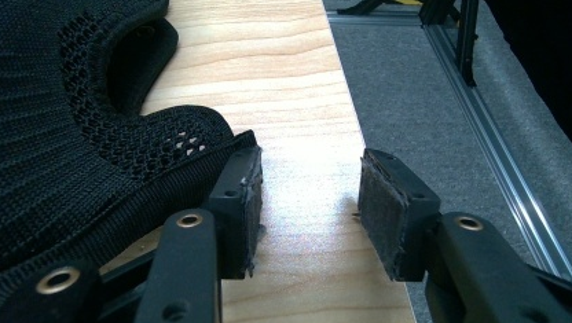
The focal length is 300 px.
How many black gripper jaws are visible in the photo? There are two black gripper jaws visible.
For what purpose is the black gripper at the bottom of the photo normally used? Grasping and holding objects
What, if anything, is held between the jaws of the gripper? Nothing is held between the jaws of the gripper.
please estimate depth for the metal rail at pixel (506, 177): 78.9 cm
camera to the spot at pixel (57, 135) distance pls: 9.9 cm
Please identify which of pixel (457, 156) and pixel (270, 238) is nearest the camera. Pixel (270, 238)
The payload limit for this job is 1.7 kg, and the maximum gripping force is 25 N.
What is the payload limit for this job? 1.7 kg
